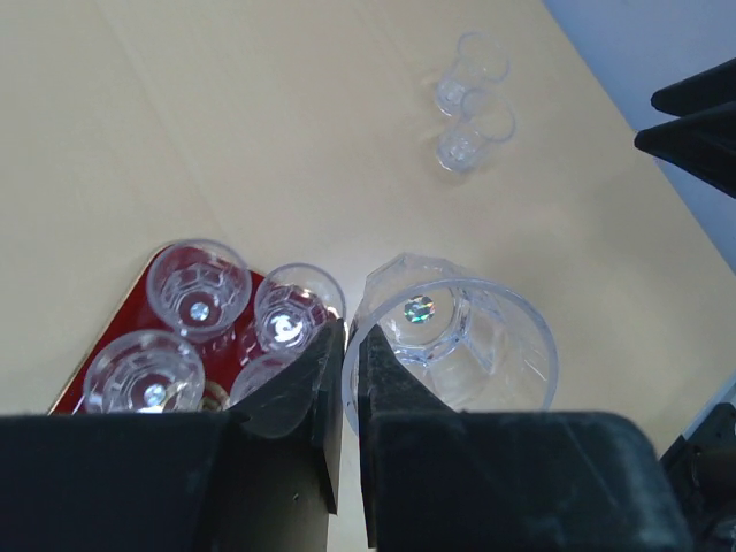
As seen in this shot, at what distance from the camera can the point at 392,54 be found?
525mm

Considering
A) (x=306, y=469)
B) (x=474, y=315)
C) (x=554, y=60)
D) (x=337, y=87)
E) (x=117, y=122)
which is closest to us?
(x=306, y=469)

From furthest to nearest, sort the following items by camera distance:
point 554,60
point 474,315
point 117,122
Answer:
point 554,60 → point 117,122 → point 474,315

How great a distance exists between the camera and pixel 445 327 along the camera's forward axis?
0.622 feet

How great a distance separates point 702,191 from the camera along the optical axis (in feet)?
2.013

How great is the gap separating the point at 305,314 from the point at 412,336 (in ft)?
0.644

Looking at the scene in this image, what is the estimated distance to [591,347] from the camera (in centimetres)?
48.2

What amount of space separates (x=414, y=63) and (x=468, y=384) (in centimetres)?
45.1

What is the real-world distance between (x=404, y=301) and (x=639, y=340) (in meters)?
0.448

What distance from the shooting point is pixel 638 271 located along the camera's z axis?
54.9 cm

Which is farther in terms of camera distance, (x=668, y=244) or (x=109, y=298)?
(x=668, y=244)

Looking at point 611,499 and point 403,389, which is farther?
point 403,389

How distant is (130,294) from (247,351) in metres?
0.095

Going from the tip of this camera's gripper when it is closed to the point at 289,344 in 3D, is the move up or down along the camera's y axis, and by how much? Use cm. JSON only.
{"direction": "down", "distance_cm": 3.2}

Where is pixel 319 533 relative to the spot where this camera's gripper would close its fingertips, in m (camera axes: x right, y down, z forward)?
(-0.003, 0.028, -0.071)

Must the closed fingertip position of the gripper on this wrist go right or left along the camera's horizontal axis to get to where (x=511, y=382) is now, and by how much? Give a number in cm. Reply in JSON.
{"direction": "right", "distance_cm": 7.2}

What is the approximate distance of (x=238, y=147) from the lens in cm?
41.2

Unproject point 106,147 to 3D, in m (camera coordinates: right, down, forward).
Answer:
(-0.219, -0.112, 0.369)

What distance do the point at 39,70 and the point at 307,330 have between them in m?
0.311

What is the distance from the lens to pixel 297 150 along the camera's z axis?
43.3cm

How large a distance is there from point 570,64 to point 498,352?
0.611 metres

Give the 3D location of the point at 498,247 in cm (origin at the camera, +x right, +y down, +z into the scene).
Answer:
(13.7, -3.7, 48.3)

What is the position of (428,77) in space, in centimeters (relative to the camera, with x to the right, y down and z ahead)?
(6.8, -24.4, 53.2)

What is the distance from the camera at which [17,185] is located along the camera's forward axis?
1.102 ft

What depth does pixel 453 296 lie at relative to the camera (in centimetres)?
19.1

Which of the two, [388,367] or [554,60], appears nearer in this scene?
[388,367]

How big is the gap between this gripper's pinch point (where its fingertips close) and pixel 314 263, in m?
0.256
